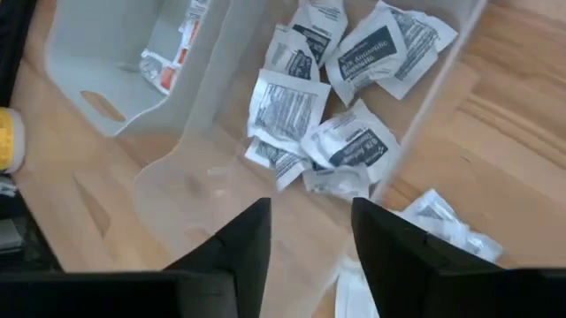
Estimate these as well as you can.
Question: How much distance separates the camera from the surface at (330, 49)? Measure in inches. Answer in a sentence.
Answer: The surface at (330, 49) appears at a camera distance of 7.3 inches.

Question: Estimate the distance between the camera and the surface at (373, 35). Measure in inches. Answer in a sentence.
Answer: The range from the camera to the surface at (373, 35) is 6.6 inches.

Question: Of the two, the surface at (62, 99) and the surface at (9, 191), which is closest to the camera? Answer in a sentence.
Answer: Between the surface at (62, 99) and the surface at (9, 191), the lens is nearest to the surface at (62, 99).

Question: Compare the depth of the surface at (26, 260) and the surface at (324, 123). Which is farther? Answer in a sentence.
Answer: Of the surface at (26, 260) and the surface at (324, 123), the camera is farther from the surface at (26, 260).

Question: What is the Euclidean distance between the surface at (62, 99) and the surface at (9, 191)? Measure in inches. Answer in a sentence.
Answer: The actual distance between the surface at (62, 99) and the surface at (9, 191) is close to 8.3 inches.

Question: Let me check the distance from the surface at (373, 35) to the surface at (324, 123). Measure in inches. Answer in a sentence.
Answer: The direct distance between the surface at (373, 35) and the surface at (324, 123) works out to 2.3 inches.

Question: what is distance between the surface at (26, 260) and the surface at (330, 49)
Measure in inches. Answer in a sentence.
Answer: The distance from the surface at (26, 260) to the surface at (330, 49) is 119.0 inches.

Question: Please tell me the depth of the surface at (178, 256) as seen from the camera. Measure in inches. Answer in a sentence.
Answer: The image puts the surface at (178, 256) at a depth of 10.9 inches.

